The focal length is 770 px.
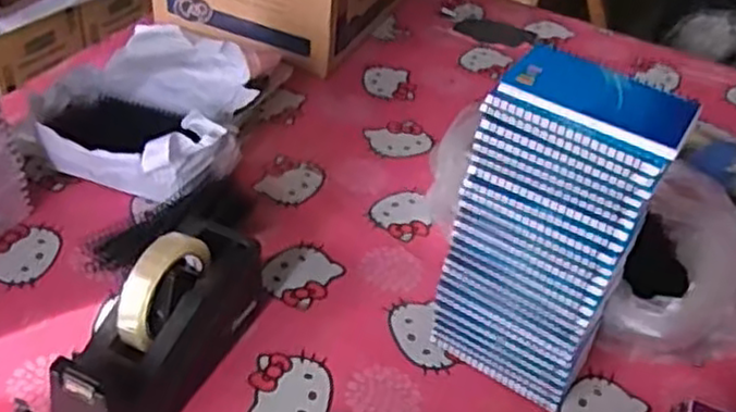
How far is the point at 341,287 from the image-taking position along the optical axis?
0.790 m

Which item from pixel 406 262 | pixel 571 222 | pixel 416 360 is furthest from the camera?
pixel 406 262

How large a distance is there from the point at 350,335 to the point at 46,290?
298 millimetres

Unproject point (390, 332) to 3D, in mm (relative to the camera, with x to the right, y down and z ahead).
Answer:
(22, 122, 747)

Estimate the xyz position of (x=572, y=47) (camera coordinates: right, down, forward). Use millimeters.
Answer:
(328, -255, 1234)

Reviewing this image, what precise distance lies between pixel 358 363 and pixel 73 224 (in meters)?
0.345

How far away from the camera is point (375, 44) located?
1.177m

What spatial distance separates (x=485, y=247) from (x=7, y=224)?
1.629 ft

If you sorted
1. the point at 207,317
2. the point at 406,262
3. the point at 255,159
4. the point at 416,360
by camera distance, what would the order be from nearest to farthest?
the point at 207,317 < the point at 416,360 < the point at 406,262 < the point at 255,159

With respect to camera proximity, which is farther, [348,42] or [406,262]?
[348,42]

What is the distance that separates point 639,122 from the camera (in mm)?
539

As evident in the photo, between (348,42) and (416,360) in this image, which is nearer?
(416,360)

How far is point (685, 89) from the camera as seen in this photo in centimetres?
116.5

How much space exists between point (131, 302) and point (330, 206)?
319 mm

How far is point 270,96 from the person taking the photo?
3.434 ft

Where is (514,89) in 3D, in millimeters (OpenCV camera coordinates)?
(106, -84, 558)

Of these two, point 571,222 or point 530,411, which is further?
point 530,411

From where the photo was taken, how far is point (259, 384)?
27.05 inches

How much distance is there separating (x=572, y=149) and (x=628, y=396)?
0.941ft

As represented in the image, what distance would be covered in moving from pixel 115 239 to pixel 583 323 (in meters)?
0.463

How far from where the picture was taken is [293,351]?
71.9 cm

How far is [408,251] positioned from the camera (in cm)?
83.5

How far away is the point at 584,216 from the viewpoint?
1.890 feet
